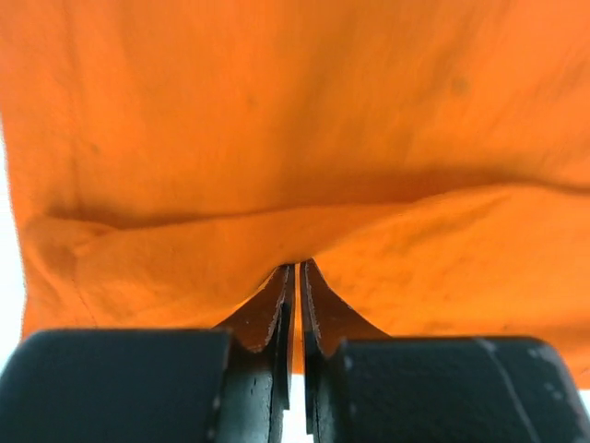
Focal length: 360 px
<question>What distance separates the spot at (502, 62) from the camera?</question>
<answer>Approx. 13.2 cm</answer>
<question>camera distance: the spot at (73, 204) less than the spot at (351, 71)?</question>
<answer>Nope</answer>
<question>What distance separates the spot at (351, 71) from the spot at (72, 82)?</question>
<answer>Approx. 10.1 cm</answer>
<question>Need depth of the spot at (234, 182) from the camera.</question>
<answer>Approx. 14.8 cm</answer>
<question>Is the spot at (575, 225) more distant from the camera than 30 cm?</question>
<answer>Nope</answer>
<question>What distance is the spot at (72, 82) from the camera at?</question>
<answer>Approx. 12.9 cm</answer>
